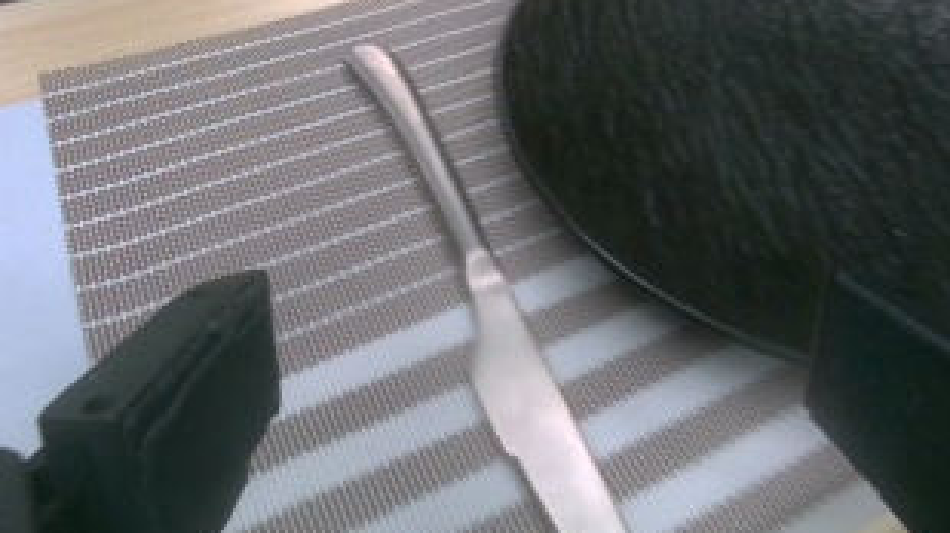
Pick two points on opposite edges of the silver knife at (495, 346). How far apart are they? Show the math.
Physical span ≈ 1.7 cm
Edges: (474, 357), (529, 330)
Span in pixels = √((529 - 474)² + (357 - 330)²) = 61 px
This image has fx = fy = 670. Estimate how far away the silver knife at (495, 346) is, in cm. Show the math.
Depth = focal length · physical span / span in pixels = 670 · 1.7 / 61 = 18.7 cm
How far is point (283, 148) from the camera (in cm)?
22.6
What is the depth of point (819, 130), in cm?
22.7
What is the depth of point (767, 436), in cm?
17.4
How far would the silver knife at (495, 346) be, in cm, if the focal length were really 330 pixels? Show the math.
Depth = focal length · physical span / span in pixels = 330 · 1.7 / 61 = 9.2 cm
